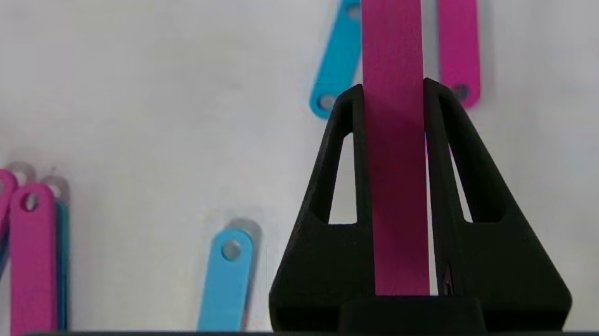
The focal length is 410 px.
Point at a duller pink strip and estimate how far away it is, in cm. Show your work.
Location: (32, 219)
Edge pixels: (11, 260), (55, 259)
Size in the image = sqrt((55 - 11)**2 + (260 - 259)**2) = 44 px
True size ~ 2.1 cm
Distance from the camera = focal length * true size / size in the image = 410 * 2.1 / 44 = 19.6 cm
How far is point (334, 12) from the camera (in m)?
0.222
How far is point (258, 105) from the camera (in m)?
0.215
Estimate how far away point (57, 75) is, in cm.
22.1
